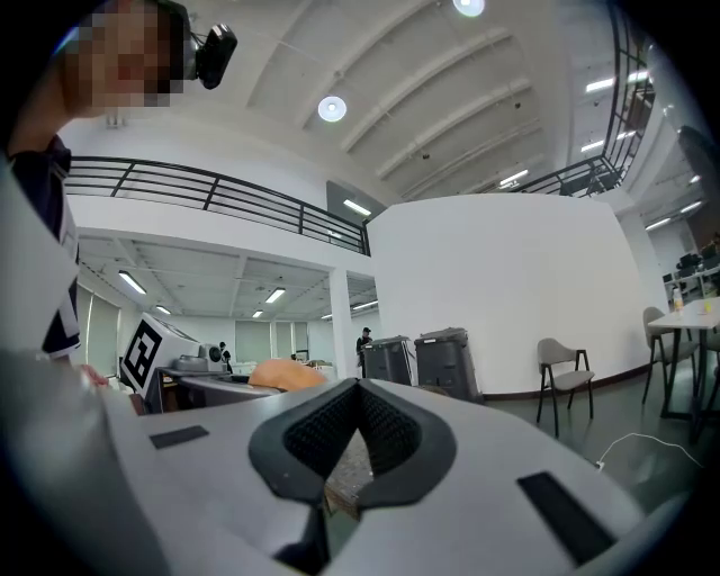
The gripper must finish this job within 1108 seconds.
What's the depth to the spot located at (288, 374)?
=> 12 cm
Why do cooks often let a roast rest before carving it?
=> To keep the juices in
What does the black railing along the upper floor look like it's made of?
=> It looks like it's made of metal.
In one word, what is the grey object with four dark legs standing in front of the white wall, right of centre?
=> Chair
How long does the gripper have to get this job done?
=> It has 1108 seconds to finish the job.
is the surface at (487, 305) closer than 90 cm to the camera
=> nope
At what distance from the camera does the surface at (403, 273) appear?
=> 291 cm
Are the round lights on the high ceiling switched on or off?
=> The round ceiling lights are switched on.
